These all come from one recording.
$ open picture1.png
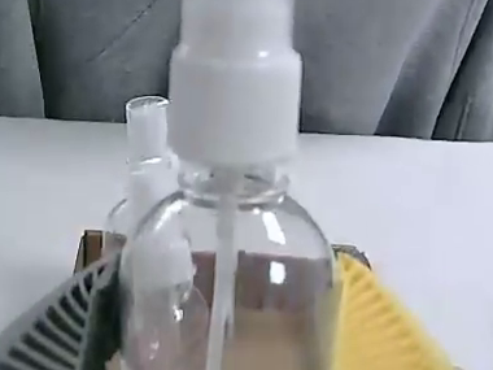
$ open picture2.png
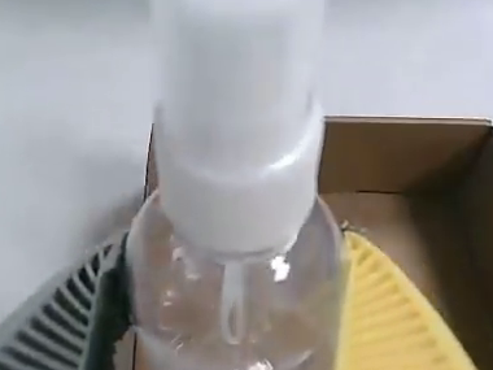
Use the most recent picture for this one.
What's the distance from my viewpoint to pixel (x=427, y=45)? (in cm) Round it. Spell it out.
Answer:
thirty-nine centimetres
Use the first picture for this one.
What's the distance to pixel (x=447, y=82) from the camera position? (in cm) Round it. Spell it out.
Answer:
fifty-six centimetres
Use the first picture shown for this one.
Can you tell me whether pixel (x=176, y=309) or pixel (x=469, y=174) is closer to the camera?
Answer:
pixel (x=176, y=309)
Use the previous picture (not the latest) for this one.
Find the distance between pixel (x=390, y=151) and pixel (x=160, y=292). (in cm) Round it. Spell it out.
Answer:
forty-one centimetres
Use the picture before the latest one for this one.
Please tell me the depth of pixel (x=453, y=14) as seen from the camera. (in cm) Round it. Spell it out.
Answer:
fifty-four centimetres
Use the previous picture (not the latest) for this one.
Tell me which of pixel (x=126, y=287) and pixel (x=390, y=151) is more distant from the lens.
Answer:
pixel (x=390, y=151)
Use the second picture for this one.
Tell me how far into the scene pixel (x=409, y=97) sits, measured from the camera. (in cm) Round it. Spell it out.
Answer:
thirty-six centimetres
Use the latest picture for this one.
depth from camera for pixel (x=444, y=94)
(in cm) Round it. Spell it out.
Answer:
thirty-six centimetres
